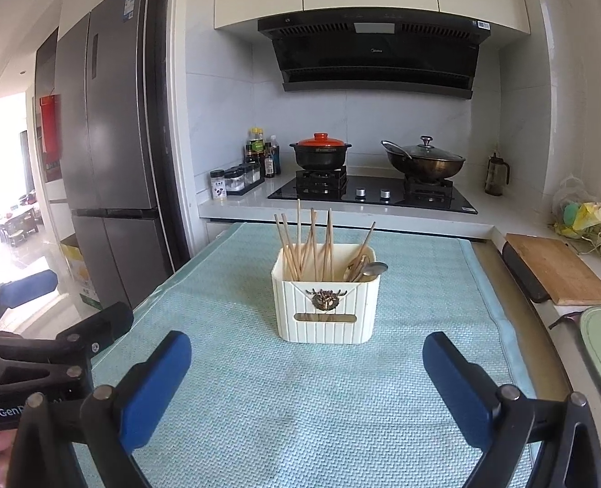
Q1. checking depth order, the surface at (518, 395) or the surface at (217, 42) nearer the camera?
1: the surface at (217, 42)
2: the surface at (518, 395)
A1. 2

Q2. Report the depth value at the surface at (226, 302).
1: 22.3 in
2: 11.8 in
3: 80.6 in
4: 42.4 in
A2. 1

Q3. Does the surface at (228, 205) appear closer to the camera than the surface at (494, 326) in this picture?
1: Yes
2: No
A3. 2

